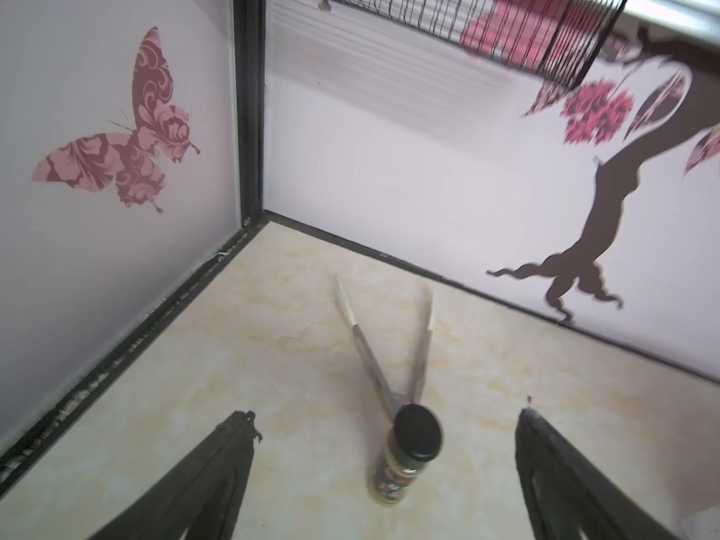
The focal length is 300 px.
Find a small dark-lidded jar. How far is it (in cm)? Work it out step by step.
Pixel: (413, 445)
Opposite edges: (384, 446), (426, 465)
Size in pixels = sqrt((426 - 384)^2 + (465 - 446)^2) = 46 px
True size: about 3.4 cm
Distance from the camera = focal length * true size / size in pixels = 300 * 3.4 / 46 = 22.2 cm
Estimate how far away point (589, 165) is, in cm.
45.1
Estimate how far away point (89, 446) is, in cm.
26.1
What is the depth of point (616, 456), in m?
0.38
